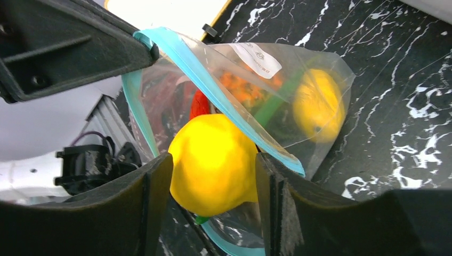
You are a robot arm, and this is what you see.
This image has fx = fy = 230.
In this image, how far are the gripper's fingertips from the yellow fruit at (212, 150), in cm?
0.4cm
